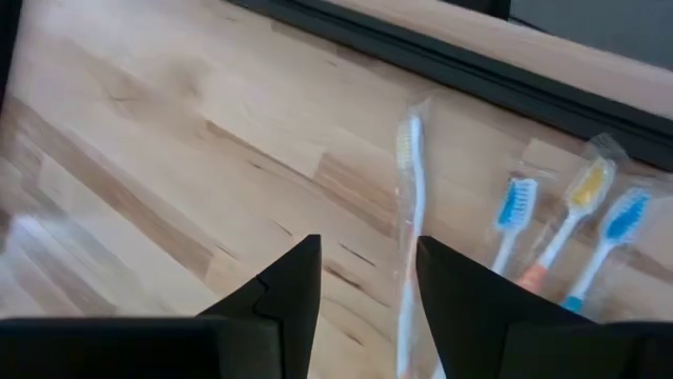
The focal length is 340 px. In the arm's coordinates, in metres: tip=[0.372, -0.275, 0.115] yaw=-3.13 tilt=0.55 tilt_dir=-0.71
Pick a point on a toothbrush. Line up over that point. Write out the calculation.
Toothbrush: pixel (623, 220)
Spot straight below the gripper: (431, 218)
Error right in the picture ≈ 0.097 m
Error up in the picture ≈ 0.004 m
Picture right, in the arm's axes = (cos(yaw), sin(yaw)) = (cos(-3.13), sin(-3.13)) = (-1.000, -0.012)
Picture up, in the arm's axes = (-sin(yaw), cos(yaw)) = (0.012, -1.000)
Move = error right · picture right + error up · picture up = 0.097 · (-1.000, -0.012) + 0.004 · (0.012, -1.000) = (-0.097, -0.005) m
New position = tip + move = (0.372, -0.275) + (-0.097, -0.005) = (0.275, -0.280) m
Length of the move = √((-0.097)² + (-0.005)²) = 0.097 m
Lined up to begin with (within 0.02 m)? 0.097 ≥ 0.02, so no
